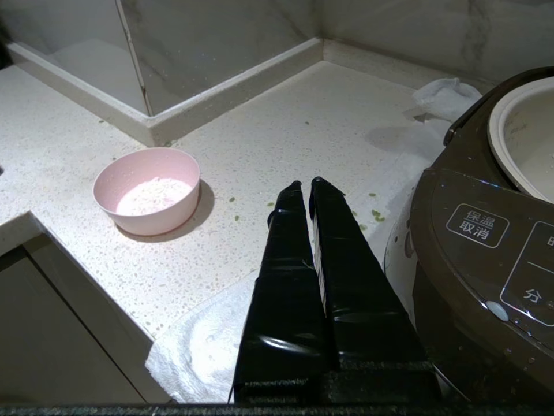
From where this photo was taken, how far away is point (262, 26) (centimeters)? about 62.0 centimeters
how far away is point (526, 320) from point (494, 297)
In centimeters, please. about 1.2 centimeters
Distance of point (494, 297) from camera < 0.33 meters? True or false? true
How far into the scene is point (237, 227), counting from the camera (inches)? about 16.9 inches
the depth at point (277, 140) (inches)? about 21.9 inches
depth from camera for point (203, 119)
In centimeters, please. about 58.8 centimeters
